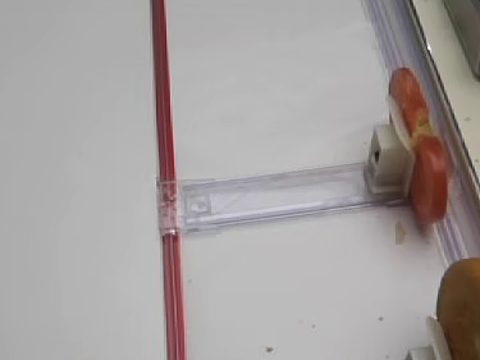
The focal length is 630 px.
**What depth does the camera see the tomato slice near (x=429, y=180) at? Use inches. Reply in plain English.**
In this image, the depth of the tomato slice near (x=429, y=180) is roughly 13.2 inches.

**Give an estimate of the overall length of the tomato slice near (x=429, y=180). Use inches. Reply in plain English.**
The overall length of the tomato slice near (x=429, y=180) works out to 1.9 inches.

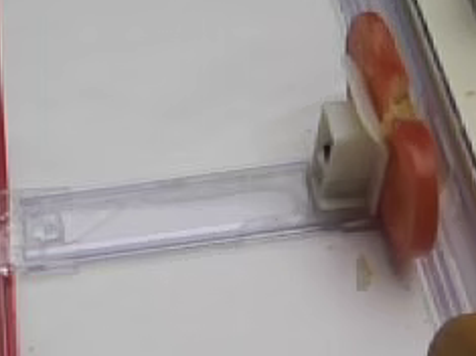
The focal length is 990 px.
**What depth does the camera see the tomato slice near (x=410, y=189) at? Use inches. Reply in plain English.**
In this image, the depth of the tomato slice near (x=410, y=189) is roughly 13.2 inches.

